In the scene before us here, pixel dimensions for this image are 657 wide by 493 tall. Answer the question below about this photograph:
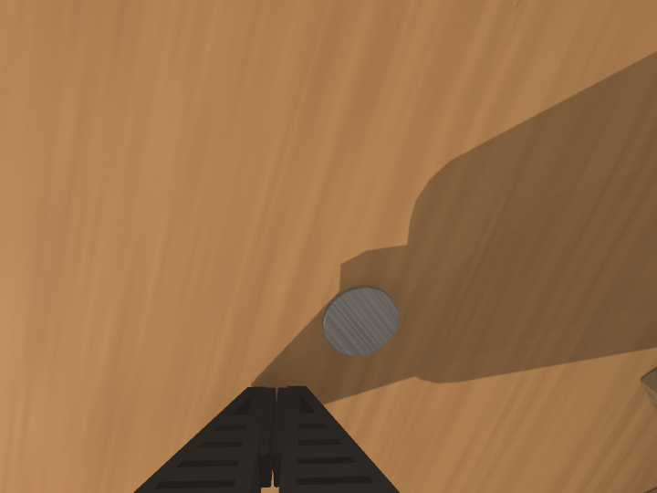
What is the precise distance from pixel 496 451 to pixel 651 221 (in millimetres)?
82

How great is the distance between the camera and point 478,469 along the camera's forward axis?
14.9 centimetres

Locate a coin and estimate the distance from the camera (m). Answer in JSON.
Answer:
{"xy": [360, 320], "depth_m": 0.117}

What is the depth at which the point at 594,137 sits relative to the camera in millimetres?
112

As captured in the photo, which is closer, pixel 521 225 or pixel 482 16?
pixel 482 16

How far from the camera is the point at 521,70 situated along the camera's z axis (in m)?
0.103

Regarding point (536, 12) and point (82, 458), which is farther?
point (82, 458)

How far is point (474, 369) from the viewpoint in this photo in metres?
0.133

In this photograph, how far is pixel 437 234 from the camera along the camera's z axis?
11.4cm

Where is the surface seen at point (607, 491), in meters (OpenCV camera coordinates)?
(0.099, 0.087, 0.165)

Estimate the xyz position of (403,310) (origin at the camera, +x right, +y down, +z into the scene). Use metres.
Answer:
(0.020, 0.017, 0.121)

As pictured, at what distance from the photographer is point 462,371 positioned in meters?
0.132

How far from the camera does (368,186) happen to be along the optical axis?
106 mm

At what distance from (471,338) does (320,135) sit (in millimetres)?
70

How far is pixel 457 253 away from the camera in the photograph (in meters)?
0.117

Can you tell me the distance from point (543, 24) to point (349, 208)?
0.058 m

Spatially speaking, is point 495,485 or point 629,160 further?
point 495,485

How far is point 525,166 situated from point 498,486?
0.107 metres
